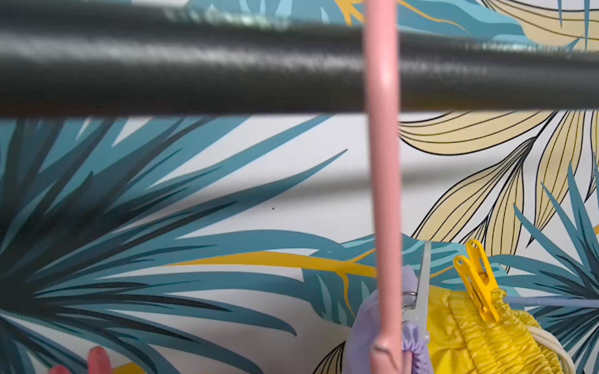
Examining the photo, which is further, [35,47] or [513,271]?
[513,271]

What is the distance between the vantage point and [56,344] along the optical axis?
36.7 centimetres

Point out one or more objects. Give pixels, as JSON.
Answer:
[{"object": "rail", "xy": [141, 58]}, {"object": "grey clothespin", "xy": [419, 292]}, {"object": "pink hanger", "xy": [381, 238]}]

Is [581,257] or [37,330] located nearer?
[37,330]

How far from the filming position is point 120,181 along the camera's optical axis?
35.2 cm

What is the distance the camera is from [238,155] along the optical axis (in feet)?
1.212

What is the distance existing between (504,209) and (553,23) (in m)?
0.216

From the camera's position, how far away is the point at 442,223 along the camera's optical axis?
1.449ft

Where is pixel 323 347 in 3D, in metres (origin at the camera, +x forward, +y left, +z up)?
(0.434, -0.029, -0.171)

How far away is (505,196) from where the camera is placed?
18.00 inches

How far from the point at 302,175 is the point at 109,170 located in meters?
0.152

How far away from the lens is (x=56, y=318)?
36.3 cm

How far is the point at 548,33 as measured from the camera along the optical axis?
0.421 m

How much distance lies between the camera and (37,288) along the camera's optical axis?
35.5 cm

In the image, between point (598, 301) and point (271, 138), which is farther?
point (598, 301)

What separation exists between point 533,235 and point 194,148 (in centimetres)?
43.5

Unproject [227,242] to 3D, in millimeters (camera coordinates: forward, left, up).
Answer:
(384, 62, -49)

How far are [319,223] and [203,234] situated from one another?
0.107 meters
